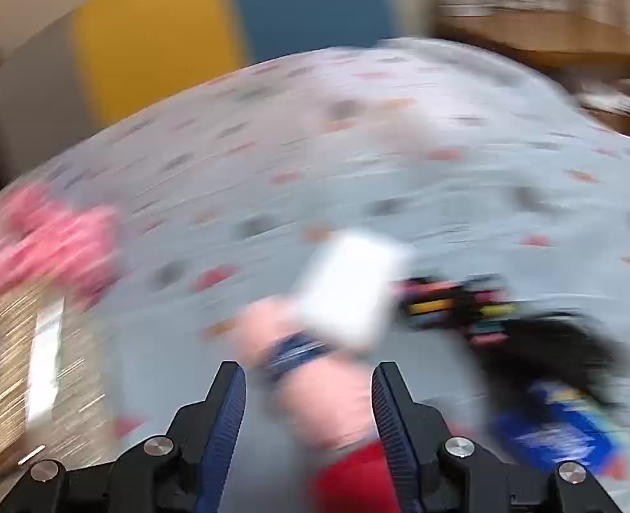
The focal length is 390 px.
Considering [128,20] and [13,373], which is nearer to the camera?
[13,373]

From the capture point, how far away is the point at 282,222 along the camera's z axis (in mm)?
387

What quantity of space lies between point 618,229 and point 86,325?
0.483 meters

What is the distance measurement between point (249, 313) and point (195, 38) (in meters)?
0.741

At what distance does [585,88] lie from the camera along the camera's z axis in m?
0.693

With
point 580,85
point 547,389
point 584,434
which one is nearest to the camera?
point 584,434

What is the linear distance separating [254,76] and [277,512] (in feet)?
2.266

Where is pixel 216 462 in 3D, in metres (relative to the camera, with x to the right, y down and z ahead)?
(-0.022, 0.046, 0.077)

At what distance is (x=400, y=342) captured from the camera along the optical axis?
0.271 meters

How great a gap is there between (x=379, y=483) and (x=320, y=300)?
0.122 m

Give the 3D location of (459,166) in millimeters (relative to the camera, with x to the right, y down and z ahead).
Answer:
(147, -91, 371)

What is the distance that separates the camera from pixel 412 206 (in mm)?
363

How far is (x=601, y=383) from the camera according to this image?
177 mm

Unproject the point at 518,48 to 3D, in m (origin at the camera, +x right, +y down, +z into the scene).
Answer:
(0.404, -0.413, 0.619)

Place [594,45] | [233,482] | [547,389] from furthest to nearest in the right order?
1. [594,45]
2. [233,482]
3. [547,389]

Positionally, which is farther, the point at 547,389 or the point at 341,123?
the point at 341,123

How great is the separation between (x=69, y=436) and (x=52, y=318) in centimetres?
8.8

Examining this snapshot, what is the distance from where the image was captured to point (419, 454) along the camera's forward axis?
74 millimetres

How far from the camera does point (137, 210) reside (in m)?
0.490

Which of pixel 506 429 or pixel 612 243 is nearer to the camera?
pixel 506 429

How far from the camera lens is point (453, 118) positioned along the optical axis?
42.8cm

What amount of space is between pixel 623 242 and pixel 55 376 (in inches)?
18.29

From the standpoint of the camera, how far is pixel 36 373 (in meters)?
0.187
